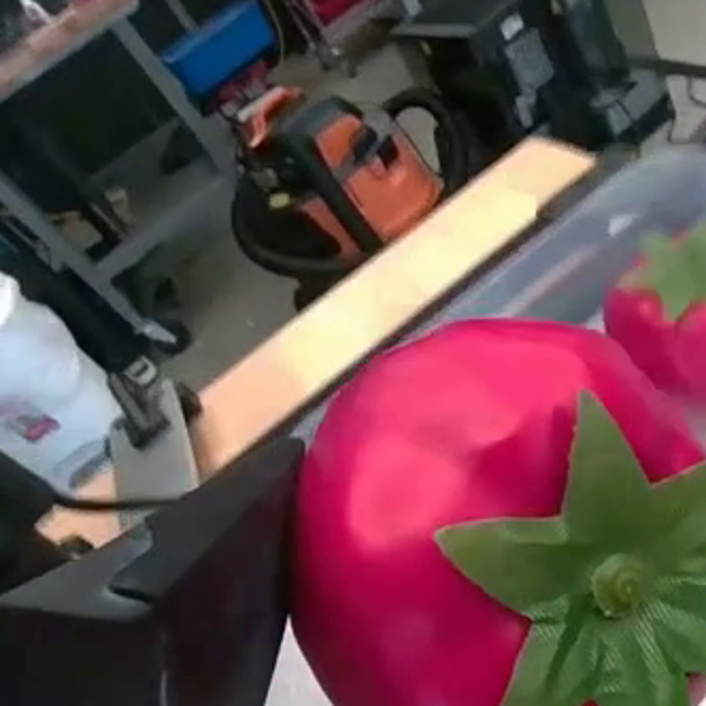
How far is the green star-shaped stem at (685, 271) from the end effector fingertips? (Unit: m)
Answer: Looks like 0.154 metres.
How much should the claw move across and up or down to aim at the red tomato at (439, 451)? (Unit: m)
Answer: Move the gripper 0.012 metres left and 0.014 metres up.
